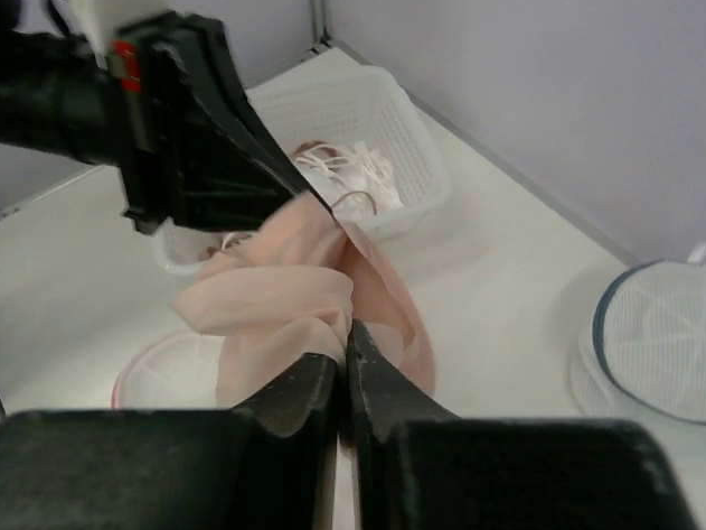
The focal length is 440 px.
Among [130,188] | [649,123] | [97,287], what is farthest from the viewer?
[97,287]

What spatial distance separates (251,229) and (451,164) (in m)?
0.487

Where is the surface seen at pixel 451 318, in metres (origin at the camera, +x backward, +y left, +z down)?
(-0.540, -0.121, 0.066)

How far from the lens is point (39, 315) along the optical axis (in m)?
0.551

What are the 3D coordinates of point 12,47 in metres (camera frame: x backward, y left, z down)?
(-0.205, 0.159, -0.102)

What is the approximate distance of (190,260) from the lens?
51.7 centimetres

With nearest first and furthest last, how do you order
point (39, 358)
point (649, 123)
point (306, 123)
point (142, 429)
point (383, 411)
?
point (142, 429) → point (383, 411) → point (649, 123) → point (39, 358) → point (306, 123)

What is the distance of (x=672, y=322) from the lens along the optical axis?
0.404m

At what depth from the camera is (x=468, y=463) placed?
31mm

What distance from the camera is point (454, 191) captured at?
0.644 m

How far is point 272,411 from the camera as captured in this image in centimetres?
7.4

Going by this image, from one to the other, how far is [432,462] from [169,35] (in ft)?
0.710

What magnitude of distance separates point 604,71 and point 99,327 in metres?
0.670

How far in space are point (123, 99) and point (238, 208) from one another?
7.6 cm

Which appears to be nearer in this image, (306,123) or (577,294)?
(577,294)

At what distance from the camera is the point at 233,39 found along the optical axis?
76.3 centimetres

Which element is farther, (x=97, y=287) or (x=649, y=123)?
(x=97, y=287)

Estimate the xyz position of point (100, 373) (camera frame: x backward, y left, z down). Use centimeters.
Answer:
(-51.1, 29.7, 12.8)

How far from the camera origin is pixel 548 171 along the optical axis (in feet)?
2.073

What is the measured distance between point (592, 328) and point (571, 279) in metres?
0.152

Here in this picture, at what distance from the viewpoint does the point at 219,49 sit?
0.705 feet

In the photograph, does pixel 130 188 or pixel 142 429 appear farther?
pixel 130 188

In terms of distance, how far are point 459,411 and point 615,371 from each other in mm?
163
